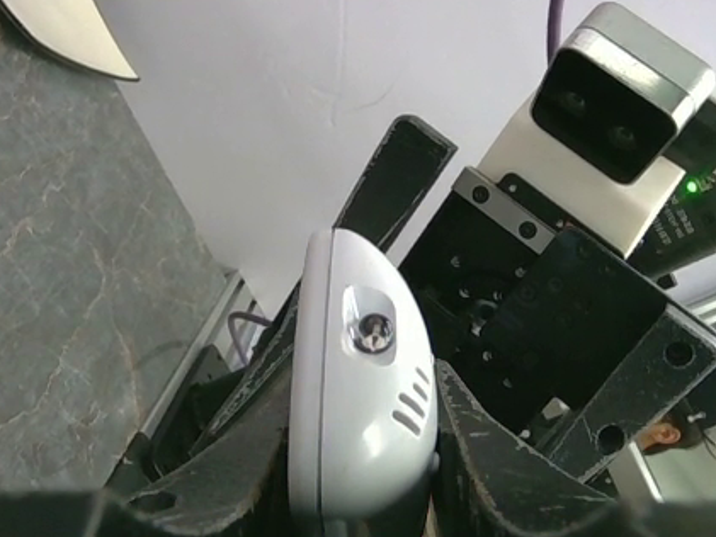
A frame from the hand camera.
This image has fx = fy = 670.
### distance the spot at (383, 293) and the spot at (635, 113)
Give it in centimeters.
About 13.3 cm, straight-line.

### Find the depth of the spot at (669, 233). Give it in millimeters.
I'd say 263 mm.

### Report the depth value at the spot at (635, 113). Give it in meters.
0.190 m.

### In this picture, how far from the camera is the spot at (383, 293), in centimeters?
9.1 cm, roughly.

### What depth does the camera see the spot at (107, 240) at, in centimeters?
Roughly 54.5 cm.

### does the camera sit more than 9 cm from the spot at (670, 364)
yes

